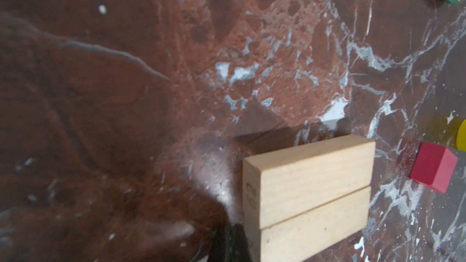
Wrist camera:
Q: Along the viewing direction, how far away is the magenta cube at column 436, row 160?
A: 16.5 centimetres
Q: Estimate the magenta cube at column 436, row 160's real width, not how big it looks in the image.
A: 3.0 centimetres
